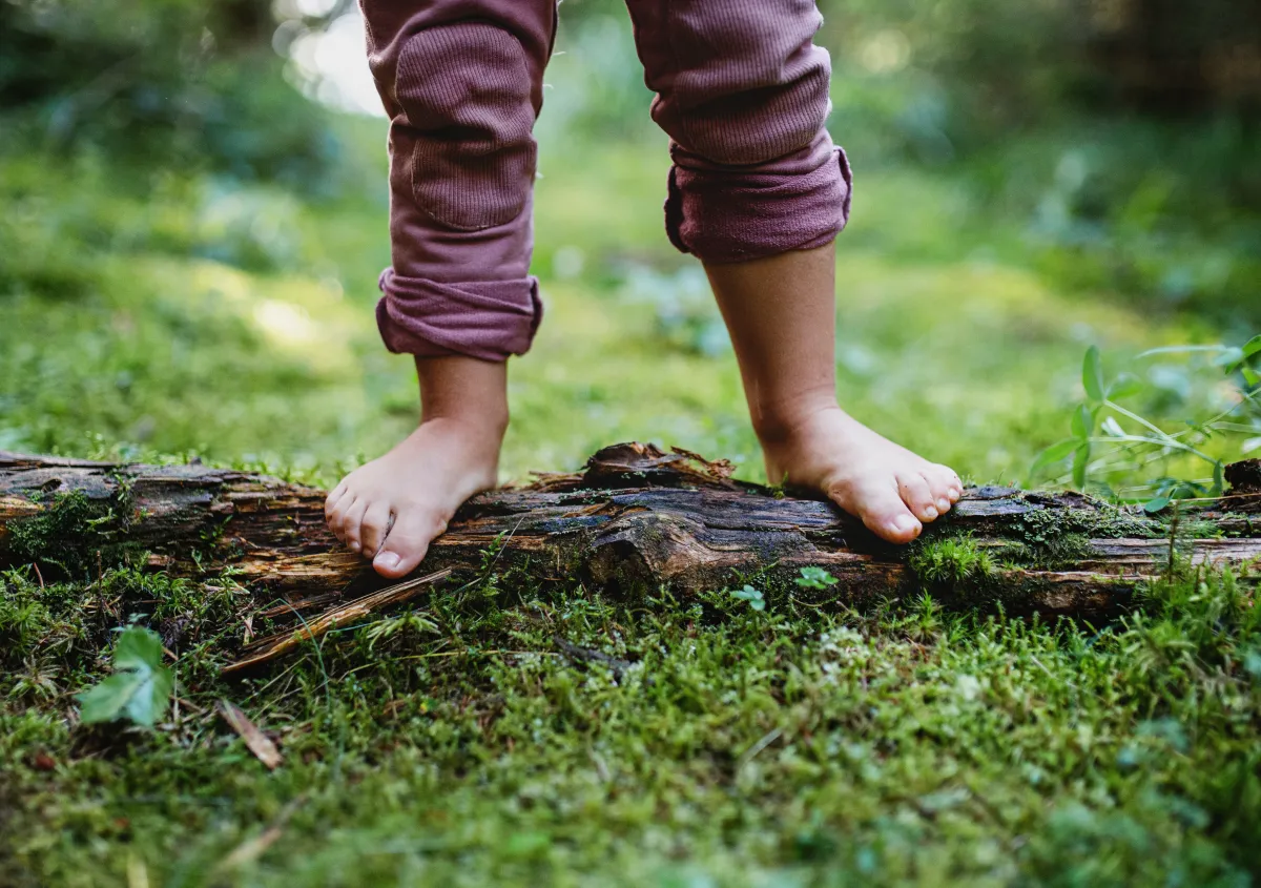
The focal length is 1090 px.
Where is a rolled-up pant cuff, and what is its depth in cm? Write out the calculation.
Location: (756, 207)
Opposite edges: (666, 215), (849, 197)
Apparent size = sqrt((849 - 666)^2 + (215 - 197)^2) = 184 px
Actual size: about 11.6 cm
Depth = focal length * actual size / apparent size = 1090 * 11.6 / 184 = 68.7 cm
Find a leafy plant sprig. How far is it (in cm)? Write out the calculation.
Location: (131, 682)
Opposite edges: (107, 720), (159, 638)
Apparent size = sqrt((159 - 107)^2 + (720 - 638)^2) = 97 px
Actual size: about 5.0 cm
Depth = focal length * actual size / apparent size = 1090 * 5.0 / 97 = 56.2 cm
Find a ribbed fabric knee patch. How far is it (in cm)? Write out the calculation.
Location: (469, 123)
Opposite edges: (456, 24), (481, 228)
Apparent size = sqrt((481 - 456)^2 + (228 - 24)^2) = 206 px
Actual size: about 13.0 cm
Depth = focal length * actual size / apparent size = 1090 * 13.0 / 206 = 68.8 cm
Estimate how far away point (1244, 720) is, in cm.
53.0
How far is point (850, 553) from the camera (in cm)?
65.2
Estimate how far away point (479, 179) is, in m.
0.708
